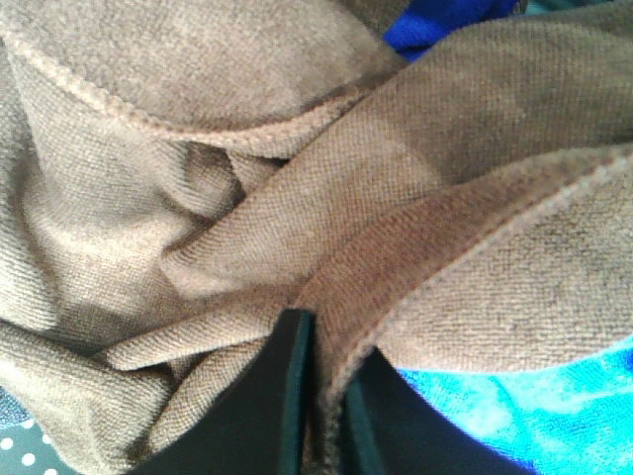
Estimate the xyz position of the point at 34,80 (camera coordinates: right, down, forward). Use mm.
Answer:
(-70, -34, 122)

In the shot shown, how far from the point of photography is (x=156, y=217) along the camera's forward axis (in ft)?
0.492

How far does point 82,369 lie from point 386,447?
0.384ft

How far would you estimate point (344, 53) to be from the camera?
0.423ft

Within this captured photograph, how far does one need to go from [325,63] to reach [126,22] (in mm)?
49

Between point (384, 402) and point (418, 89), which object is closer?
point (384, 402)

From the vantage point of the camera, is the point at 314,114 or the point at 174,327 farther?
the point at 174,327

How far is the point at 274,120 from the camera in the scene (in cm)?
12.5

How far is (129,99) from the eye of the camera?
4.78 inches

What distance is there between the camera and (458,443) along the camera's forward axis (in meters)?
0.065

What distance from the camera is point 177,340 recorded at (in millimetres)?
147

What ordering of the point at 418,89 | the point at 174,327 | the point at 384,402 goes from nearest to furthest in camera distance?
the point at 384,402, the point at 418,89, the point at 174,327

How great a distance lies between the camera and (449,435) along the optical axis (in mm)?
68

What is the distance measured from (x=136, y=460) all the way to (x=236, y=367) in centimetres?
4.9

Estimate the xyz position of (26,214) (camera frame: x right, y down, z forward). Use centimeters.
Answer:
(-8.1, -0.1, 13.9)

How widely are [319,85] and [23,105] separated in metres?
0.076

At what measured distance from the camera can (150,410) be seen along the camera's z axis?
156mm

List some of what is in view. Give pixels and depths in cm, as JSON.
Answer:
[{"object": "brown towel", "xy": [199, 120], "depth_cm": 12.4}]
